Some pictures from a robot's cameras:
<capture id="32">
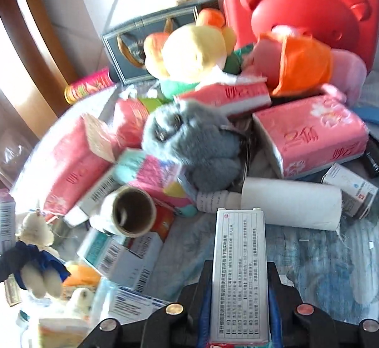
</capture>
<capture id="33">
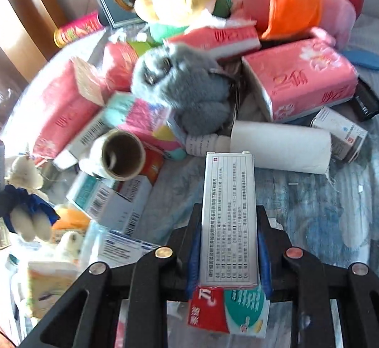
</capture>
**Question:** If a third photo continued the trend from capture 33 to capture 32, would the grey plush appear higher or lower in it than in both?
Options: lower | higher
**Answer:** lower

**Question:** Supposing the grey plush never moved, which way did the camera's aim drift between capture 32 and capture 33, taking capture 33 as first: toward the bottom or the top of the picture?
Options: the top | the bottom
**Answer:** the top

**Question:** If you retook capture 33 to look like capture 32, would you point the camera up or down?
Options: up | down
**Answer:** up

